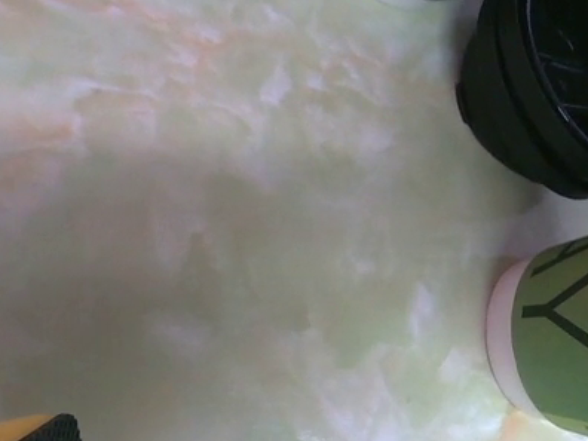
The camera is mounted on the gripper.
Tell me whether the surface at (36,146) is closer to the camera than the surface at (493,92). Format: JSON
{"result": true}
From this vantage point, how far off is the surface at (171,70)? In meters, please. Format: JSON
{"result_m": 0.166}
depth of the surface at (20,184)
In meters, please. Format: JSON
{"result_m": 0.143}
